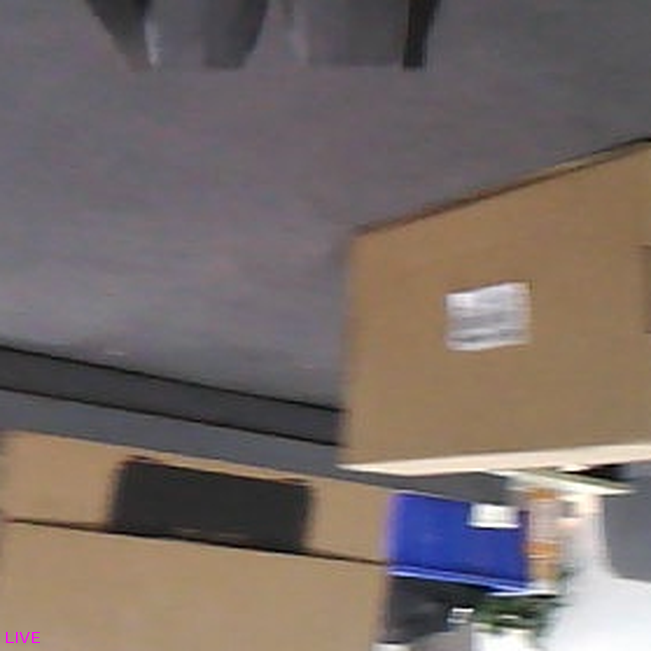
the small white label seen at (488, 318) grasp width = 32 mm
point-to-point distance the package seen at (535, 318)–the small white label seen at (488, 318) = 31 mm
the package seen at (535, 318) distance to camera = 586 mm
